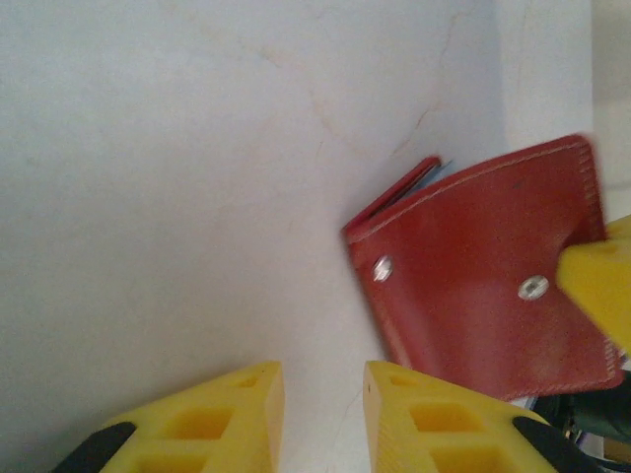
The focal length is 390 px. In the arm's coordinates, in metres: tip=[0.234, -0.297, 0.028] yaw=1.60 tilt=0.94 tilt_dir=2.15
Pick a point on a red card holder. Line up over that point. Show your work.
Red card holder: pixel (452, 256)
Where the gripper would land: (280, 366)
Offset right in the image ≈ 0.059 m
Offset up in the image ≈ 0.026 m
Image right, in the arm's axes = (cos(yaw), sin(yaw)) = (cos(1.60), sin(1.60)) = (-0.029, 1.000)
Image up, in the arm's axes = (-sin(yaw), cos(yaw)) = (-1.000, -0.029)
Move = offset right · image right + offset up · image up = 0.059 · (-0.029, 1.000) + 0.026 · (-1.000, -0.029) = (-0.028, 0.058) m
Goal = tip + move = (0.234, -0.297) + (-0.028, 0.058) = (0.206, -0.239) m
Distance to move = √((-0.028)² + 0.058²) = 0.064 m
Lined up before the move (within 0.02 m)? 0.064 ≥ 0.02, so no
